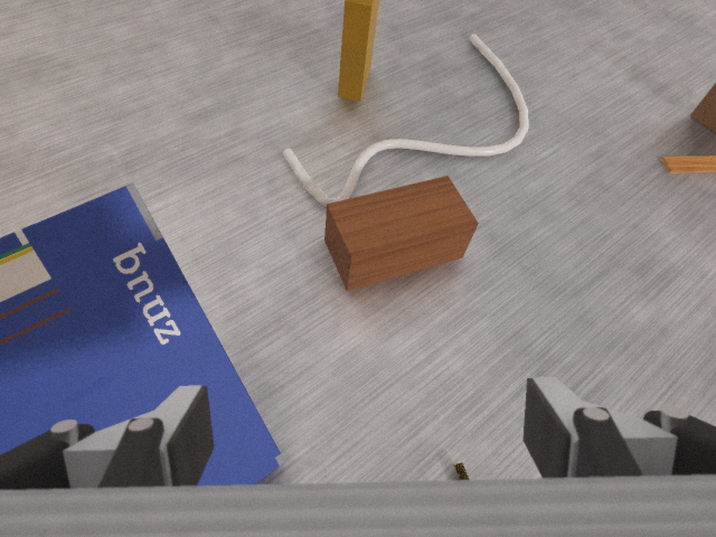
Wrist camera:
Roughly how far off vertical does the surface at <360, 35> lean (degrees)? 0 deg.
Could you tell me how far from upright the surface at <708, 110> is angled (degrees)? 0 deg.
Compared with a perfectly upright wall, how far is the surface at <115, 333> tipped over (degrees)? 48 deg.
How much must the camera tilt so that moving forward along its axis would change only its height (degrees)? 34 deg.
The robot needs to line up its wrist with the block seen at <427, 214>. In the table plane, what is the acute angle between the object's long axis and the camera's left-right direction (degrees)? 22 deg.
